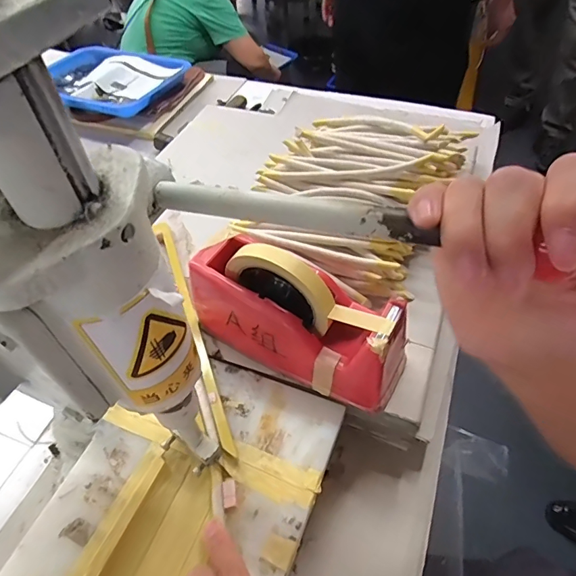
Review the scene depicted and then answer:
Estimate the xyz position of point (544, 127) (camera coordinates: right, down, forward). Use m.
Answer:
(1.002, -0.627, 1.709)

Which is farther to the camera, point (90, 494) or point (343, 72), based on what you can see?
point (343, 72)

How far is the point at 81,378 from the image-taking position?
0.206 metres

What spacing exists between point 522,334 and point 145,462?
12.30 inches

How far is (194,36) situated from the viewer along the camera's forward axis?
1.458m

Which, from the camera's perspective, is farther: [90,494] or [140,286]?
[90,494]

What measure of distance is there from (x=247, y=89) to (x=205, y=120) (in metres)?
0.198

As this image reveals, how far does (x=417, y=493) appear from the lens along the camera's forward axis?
40.1cm

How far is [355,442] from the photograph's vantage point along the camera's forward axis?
1.425ft

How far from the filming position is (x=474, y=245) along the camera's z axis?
18.6cm

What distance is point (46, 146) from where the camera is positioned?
5.61 inches

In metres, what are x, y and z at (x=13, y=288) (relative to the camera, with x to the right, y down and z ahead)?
(-0.093, 0.000, 0.149)

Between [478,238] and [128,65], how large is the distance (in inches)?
34.40

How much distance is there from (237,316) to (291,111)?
1.550 feet

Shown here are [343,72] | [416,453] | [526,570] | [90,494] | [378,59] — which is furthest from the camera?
[343,72]

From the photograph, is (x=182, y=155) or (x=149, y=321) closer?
(x=149, y=321)

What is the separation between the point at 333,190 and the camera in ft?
1.594

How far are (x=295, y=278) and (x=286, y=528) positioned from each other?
0.194m

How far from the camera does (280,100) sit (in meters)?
0.779

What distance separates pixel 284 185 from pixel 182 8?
1227mm

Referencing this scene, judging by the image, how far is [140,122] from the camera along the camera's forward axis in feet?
2.573

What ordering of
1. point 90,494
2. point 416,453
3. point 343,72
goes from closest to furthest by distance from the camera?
point 90,494, point 416,453, point 343,72

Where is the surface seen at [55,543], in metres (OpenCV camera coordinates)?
(-0.180, 0.197, 0.337)
